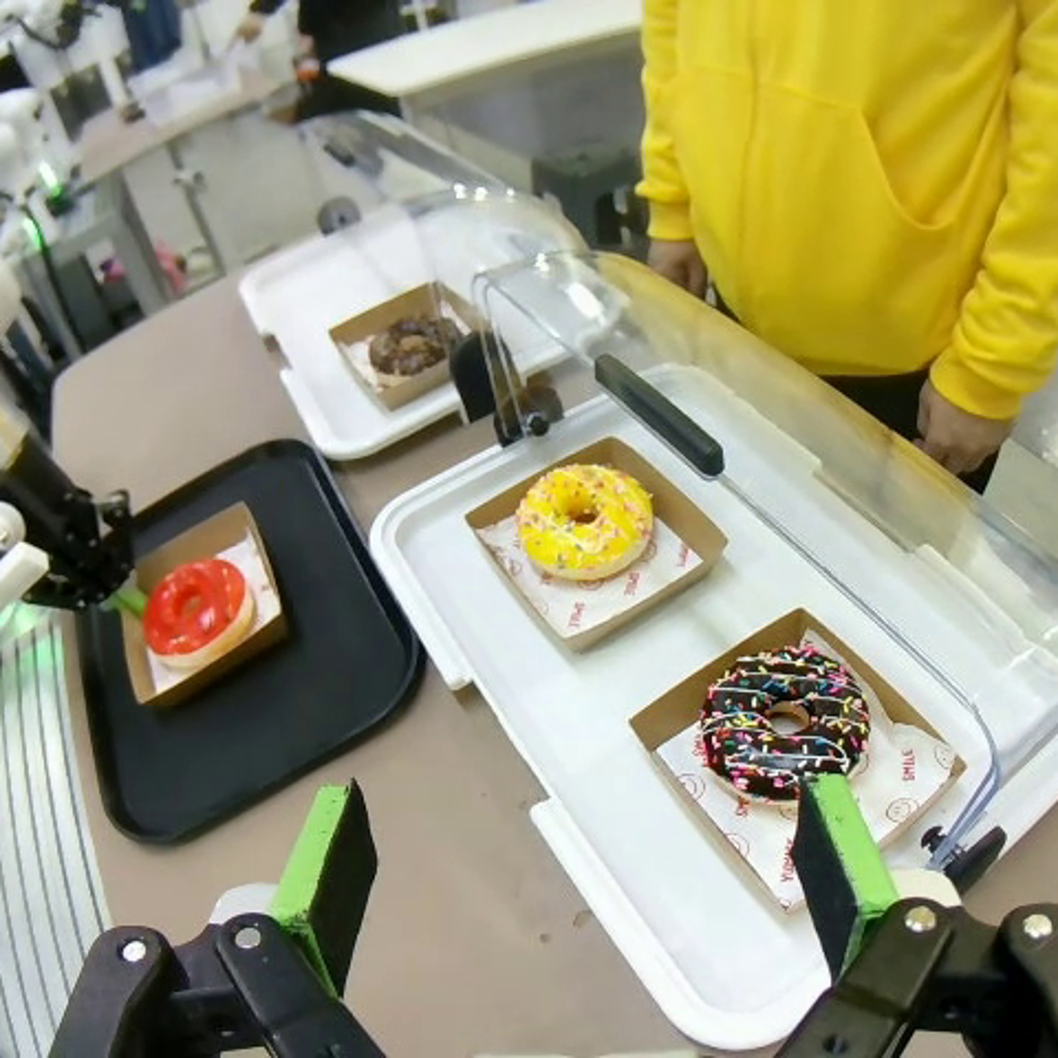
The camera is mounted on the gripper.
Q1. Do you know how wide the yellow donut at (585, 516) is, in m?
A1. It's about 0.096 m across.

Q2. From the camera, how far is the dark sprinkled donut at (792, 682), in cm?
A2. The depth is 45.7 cm.

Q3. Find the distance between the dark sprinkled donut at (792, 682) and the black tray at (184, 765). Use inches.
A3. I get 17.1 in.

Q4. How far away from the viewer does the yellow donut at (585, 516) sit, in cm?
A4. Its depth is about 57.5 cm.

